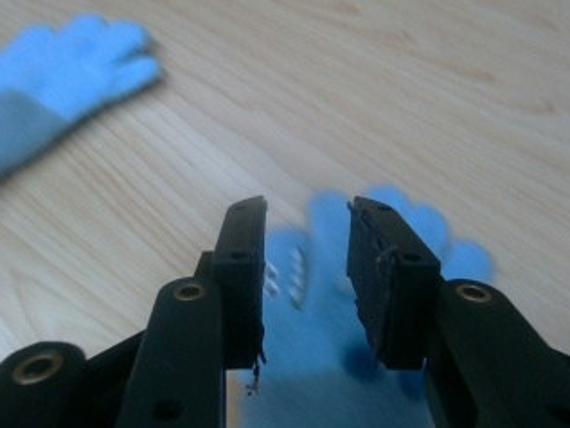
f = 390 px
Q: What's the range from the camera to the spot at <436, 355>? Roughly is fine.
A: 68 millimetres.
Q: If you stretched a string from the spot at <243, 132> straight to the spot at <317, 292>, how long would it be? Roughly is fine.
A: 88 millimetres.
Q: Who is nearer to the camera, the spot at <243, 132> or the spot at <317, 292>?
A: The spot at <317, 292>.
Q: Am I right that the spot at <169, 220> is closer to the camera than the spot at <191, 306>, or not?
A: No.
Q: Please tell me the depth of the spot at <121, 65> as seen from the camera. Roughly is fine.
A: 194 millimetres.
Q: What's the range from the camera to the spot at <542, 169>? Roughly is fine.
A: 185 millimetres.
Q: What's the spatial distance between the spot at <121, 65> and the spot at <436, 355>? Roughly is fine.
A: 194 millimetres.
